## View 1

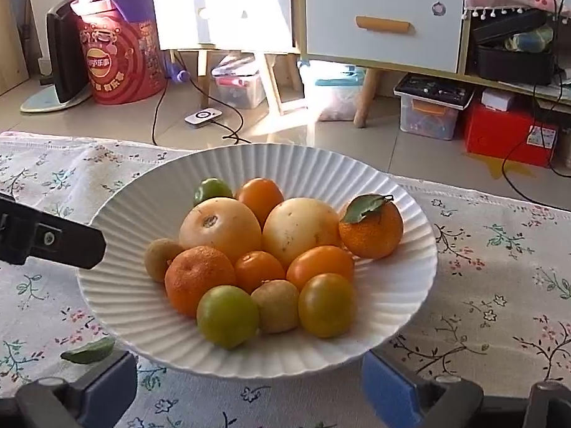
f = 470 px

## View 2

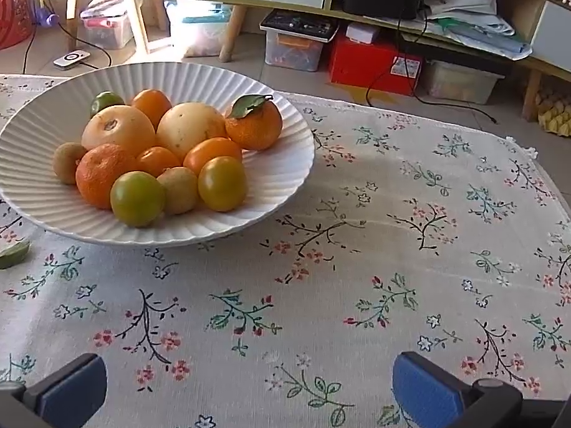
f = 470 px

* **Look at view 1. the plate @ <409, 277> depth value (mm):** 242
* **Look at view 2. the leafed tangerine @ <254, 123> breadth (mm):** 37
